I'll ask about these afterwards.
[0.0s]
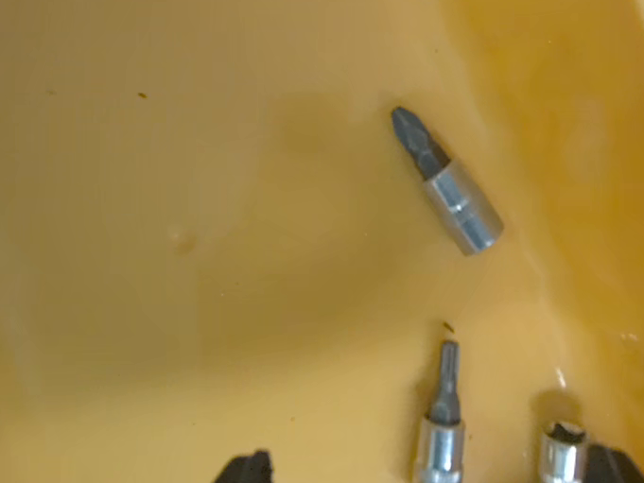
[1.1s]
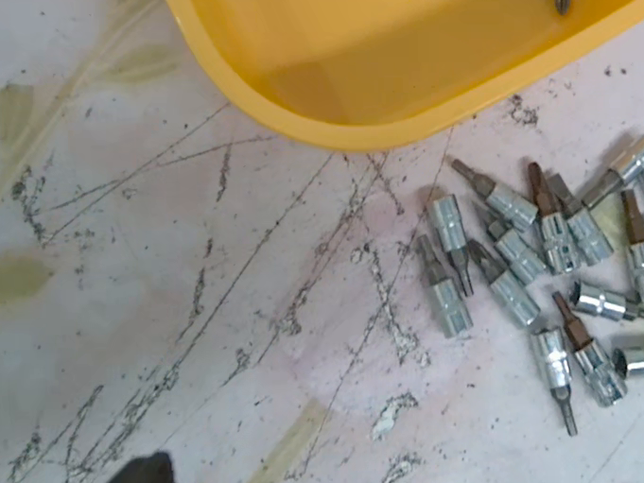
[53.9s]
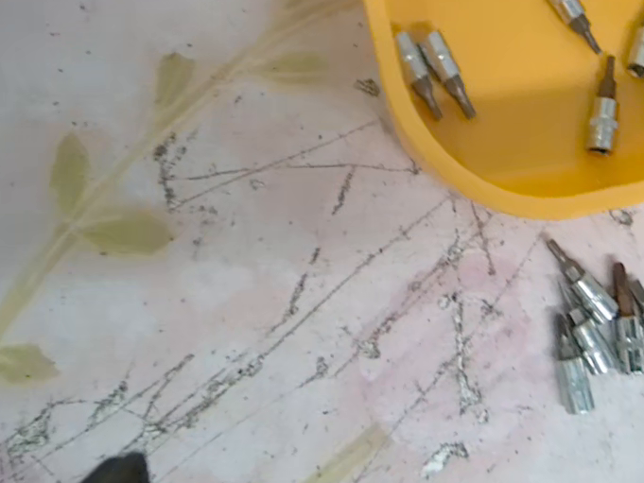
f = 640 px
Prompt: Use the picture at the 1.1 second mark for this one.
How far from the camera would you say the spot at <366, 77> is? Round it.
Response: Close to 9 inches.

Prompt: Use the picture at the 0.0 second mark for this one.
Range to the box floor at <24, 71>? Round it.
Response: It's about 5 inches away.

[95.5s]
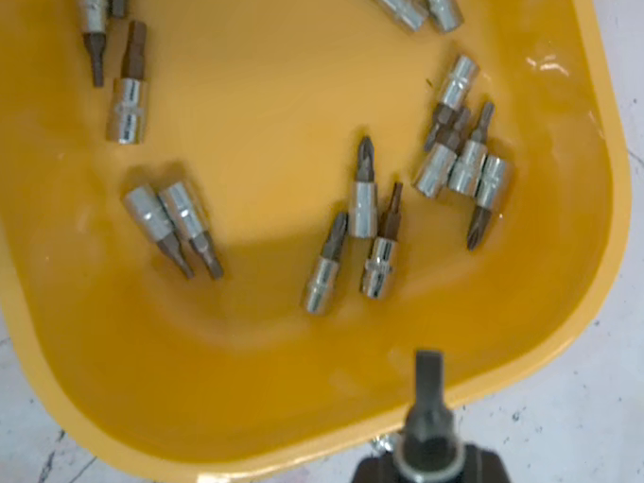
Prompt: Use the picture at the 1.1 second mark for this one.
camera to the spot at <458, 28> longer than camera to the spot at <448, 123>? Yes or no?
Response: yes

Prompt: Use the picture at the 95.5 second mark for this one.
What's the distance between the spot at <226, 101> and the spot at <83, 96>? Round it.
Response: approx 2 inches

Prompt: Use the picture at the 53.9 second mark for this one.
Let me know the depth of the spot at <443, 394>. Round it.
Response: 9 inches, roughly.

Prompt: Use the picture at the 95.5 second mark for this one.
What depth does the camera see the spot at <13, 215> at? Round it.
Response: Approximately 7 inches.

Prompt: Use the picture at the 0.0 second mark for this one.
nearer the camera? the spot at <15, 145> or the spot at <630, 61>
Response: The spot at <630, 61>, it seems.

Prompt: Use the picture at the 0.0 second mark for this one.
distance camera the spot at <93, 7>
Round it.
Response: It's roughly 5 inches from the lens.

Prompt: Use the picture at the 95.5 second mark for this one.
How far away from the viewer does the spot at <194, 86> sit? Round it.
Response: I'd say 9 inches.

